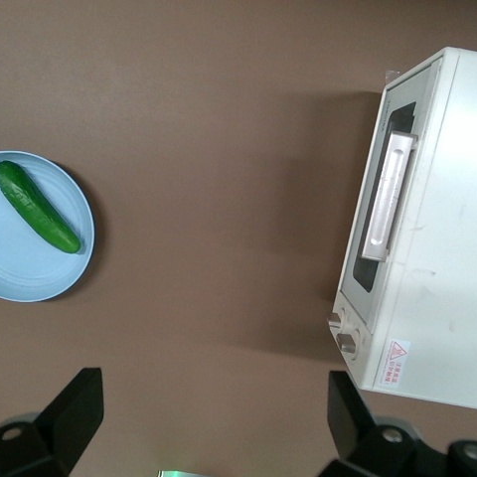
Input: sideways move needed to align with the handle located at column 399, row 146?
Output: right by 16.2 centimetres
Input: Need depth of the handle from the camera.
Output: approx. 38.4 centimetres
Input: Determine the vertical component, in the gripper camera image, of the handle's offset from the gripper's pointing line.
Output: up by 11.6 centimetres
